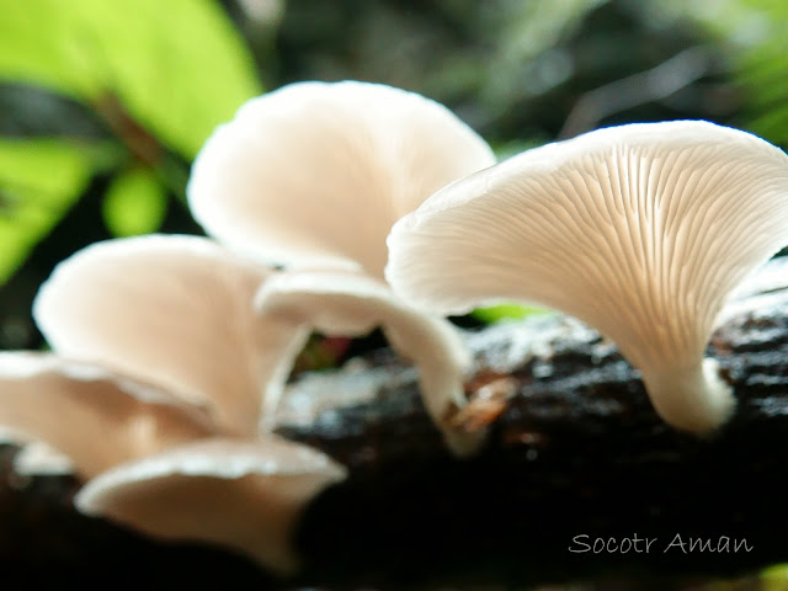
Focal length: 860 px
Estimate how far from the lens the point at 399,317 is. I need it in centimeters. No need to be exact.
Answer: 11
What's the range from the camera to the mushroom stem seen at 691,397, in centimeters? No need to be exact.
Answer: 10
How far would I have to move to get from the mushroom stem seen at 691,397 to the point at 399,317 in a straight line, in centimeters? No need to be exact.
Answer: 4
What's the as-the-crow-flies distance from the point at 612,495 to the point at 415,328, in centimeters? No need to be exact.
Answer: 3
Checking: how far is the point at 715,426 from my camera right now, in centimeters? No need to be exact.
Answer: 10
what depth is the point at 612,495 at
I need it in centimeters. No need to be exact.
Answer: 11
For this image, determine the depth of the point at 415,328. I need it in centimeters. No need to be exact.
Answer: 11
